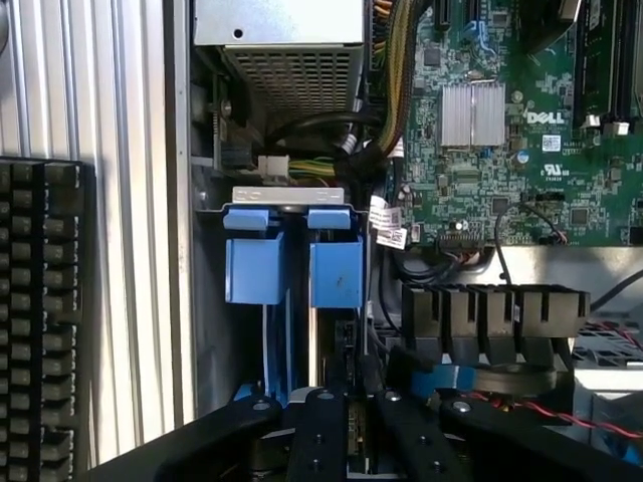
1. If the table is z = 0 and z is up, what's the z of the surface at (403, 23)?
The surface at (403, 23) is 99 mm above the table.
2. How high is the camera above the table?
The lens's height over the table is 315 mm.
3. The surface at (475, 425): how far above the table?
Relative to the table, the height of the surface at (475, 425) is 226 mm.
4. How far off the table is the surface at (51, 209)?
Relative to the table, the height of the surface at (51, 209) is 33 mm.
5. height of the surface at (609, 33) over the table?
Measured up from the table, the surface at (609, 33) is at 37 mm.
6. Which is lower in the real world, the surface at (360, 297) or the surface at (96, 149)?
Of the surface at (360, 297) and the surface at (96, 149), the surface at (96, 149) is lower.
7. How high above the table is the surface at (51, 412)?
The surface at (51, 412) is 37 mm above the table.
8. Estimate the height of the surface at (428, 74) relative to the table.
Measured up from the table, the surface at (428, 74) is at 16 mm.
